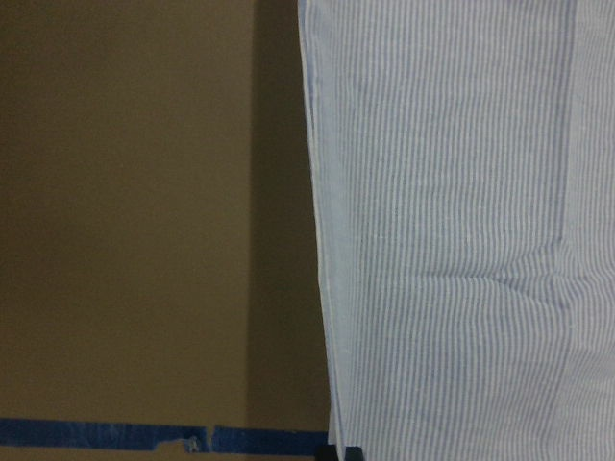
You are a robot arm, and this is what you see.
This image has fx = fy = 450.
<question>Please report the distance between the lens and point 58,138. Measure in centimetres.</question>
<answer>16.2 cm, roughly.</answer>
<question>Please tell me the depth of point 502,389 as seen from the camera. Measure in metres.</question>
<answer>It's 0.190 m away.</answer>
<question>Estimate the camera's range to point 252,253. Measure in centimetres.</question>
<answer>Approximately 17.4 cm.</answer>
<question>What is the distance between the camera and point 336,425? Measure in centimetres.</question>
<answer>Point 336,425 sits about 16.8 cm away.</answer>
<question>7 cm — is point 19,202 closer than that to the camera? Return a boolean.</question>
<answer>false</answer>
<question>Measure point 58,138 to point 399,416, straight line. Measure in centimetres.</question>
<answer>Close to 17.0 cm.</answer>
